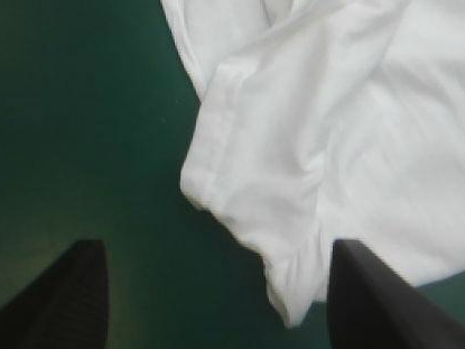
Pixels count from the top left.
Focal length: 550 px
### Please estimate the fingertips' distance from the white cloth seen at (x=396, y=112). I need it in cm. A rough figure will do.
~21 cm

